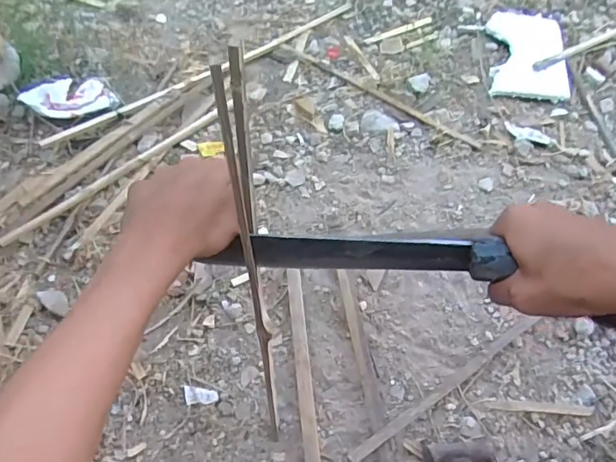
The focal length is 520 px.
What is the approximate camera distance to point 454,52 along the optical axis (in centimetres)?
110.1

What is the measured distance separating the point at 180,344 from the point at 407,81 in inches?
25.97

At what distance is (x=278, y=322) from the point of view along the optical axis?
0.772m

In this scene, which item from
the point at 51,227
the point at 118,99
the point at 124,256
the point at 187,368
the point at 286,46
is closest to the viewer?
the point at 124,256

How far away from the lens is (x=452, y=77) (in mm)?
1064

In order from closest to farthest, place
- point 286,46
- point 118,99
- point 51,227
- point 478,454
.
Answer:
1. point 478,454
2. point 51,227
3. point 118,99
4. point 286,46

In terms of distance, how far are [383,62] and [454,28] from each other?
0.647 ft

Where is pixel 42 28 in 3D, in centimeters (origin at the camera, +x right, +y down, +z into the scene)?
(-54.3, -41.5, 106.9)

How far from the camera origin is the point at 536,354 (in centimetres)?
75.7

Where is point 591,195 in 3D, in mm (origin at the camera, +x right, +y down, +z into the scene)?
(494, -62, 910)

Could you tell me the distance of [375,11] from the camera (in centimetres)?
116.6

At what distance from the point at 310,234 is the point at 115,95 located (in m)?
0.469

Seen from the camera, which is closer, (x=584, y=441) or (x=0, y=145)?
(x=584, y=441)

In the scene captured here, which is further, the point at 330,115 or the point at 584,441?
the point at 330,115

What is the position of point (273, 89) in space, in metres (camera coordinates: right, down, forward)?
(-0.069, -0.282, 1.036)

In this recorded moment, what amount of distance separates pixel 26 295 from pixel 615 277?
755mm

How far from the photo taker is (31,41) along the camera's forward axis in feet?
3.410

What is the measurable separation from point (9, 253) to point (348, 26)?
0.806 metres

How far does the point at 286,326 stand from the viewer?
2.512 feet

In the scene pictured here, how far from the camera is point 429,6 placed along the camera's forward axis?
1173 mm

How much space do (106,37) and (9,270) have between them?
532mm

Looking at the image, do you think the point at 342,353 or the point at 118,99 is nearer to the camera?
the point at 342,353

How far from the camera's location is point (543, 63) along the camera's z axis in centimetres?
104.7
